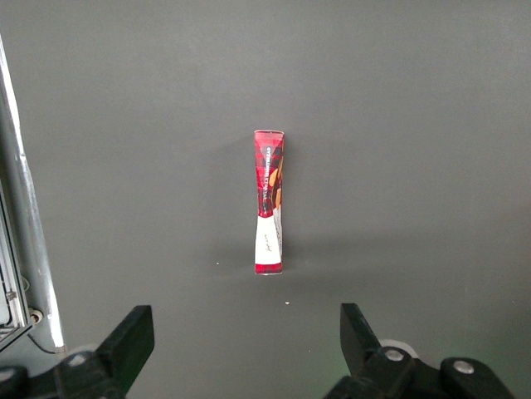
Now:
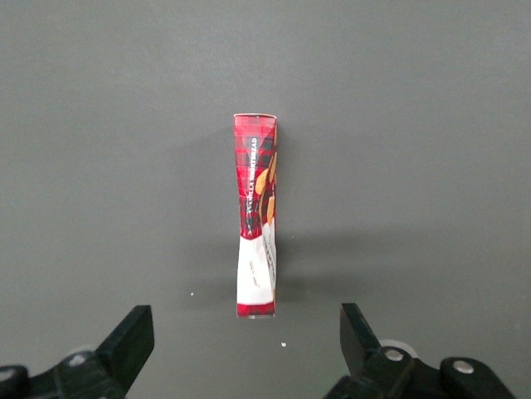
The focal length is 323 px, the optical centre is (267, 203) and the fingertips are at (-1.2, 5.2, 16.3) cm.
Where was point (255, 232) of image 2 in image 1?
[269, 213]
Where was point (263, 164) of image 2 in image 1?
[274, 165]
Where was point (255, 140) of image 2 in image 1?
[269, 148]
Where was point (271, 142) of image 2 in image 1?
[280, 150]
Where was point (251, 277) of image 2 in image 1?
[266, 244]
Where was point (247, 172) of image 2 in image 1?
[263, 171]
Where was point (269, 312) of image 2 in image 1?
[278, 271]
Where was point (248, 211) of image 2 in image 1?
[264, 198]
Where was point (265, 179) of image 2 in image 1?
[276, 175]
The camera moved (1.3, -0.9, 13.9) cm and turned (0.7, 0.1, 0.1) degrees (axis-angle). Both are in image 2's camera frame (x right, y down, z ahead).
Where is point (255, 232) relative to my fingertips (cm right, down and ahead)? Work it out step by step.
Match in image 1: (269, 213)
Lens distortion: small
Corrected for the turn = (269, 213) rotated by (-0.7, -0.1, -0.1) degrees = (268, 217)
Shift in y = 217 - 232 = -15 px
Pixels from centre = 217 - 203 = 14 px
Depth = (focal length * move down - pixels from centre * move ahead) / shift = (323 * (-0.9) - 14 * 13.9) / (-15) = (-290.7 - 194.6) / (-15) = -485.3 / (-15) = 32.4 cm
Right of the camera = (x - centre x) * depth / focal length = (255 - 267) * 32.4 / 323 = -1.2 cm
Down from the camera = (y - centre y) * depth / focal length = (232 - 203) * 32.4 / 323 = 2.9 cm
From the fingertips = (right, down, depth) - fingertips = (-1.2, 2.9, 32.4) - (-1.2, 5.2, 16.3) = (0.0, -2.3, 16.1) cm
Is that point where the fingertips would close? no
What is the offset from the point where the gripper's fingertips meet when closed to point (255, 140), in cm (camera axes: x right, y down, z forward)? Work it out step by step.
Match in image 1: (269, 148)
Lens distortion: small
Corrected for the turn = (269, 148) rotated by (-0.7, -0.1, -0.1) degrees = (268, 152)
Shift in x = 268 - 255 = 13 px
Pixels from centre = 268 - 267 = 1 px
Depth = (focal length * move right - pixels from centre * move ahead) / shift = (323 * 1.3 - 1 * 13.9) / 13 = (419.9 - 13.9) / 13 = 406 / 13 = 31.2 cm
Right of the camera = (x - centre x) * depth / focal length = (255 - 267) * 31.2 / 323 = -1.2 cm
Down from the camera = (y - centre y) * depth / focal length = (140 - 203) * 31.2 / 323 = -6.1 cm
From the fingertips = (right, down, depth) - fingertips = (-1.2, -6.1, 31.2) - (-1.2, 5.2, 16.3) = (0.0, -11.3, 14.9) cm
Is that point where the fingertips would close? no
